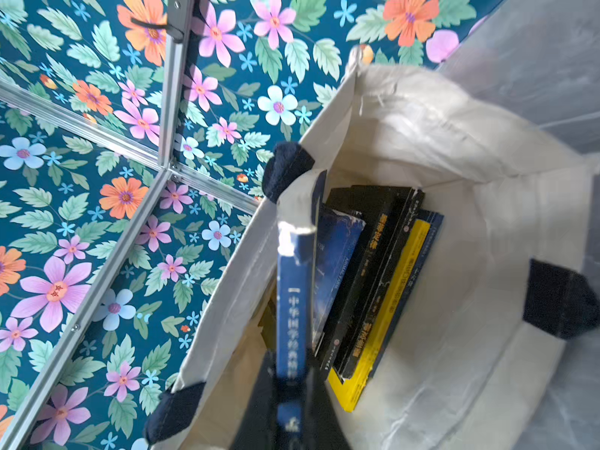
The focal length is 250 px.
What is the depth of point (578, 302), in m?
0.138
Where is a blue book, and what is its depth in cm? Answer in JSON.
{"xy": [339, 225], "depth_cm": 29.8}
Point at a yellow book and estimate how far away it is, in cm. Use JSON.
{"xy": [349, 388], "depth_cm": 27.0}
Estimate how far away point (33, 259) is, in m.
0.558
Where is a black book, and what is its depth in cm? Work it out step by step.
Pixel: (406, 195)
Edge pixels: (338, 373), (409, 188)
Apparent span = sqrt((409 - 338)**2 + (373 - 188)**2) = 198 px
Actual span ~ 20.3 cm
Depth = focal length * actual span / apparent span = 250 * 20.3 / 198 = 25.6 cm
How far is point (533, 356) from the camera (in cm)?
15.1
